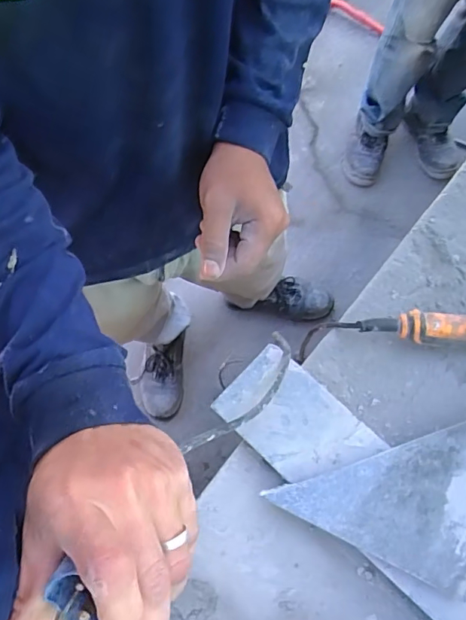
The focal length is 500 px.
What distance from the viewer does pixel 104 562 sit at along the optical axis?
7.61 inches

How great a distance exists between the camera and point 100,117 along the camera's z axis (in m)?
0.356

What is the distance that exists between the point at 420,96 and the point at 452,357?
1057 millimetres

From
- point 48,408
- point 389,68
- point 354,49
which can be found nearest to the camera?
point 48,408

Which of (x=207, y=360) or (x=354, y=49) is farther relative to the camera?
(x=354, y=49)

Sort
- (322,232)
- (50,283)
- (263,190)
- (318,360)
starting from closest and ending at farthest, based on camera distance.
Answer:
(50,283)
(263,190)
(318,360)
(322,232)

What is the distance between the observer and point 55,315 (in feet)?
0.982

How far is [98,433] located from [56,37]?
23.7 cm

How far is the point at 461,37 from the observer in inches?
43.90

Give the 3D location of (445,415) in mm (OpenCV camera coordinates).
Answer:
(221, 111, 517)

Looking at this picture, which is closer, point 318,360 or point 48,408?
point 48,408

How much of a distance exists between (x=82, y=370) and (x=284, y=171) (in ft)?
1.200

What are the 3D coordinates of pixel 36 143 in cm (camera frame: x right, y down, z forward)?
(-14.6, -12.3, 36.9)

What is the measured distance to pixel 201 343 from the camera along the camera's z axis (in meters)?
1.329

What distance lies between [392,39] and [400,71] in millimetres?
79

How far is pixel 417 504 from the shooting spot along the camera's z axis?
0.452m

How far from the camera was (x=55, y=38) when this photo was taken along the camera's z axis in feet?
0.997

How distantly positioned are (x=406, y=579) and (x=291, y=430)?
168mm

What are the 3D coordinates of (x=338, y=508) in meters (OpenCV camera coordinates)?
(0.097, 0.183, 0.451)

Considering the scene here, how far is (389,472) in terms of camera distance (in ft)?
1.512

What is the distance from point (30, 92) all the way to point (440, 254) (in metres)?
0.453

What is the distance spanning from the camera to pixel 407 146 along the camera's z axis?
58.16 inches

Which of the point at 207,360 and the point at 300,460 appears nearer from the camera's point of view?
the point at 300,460
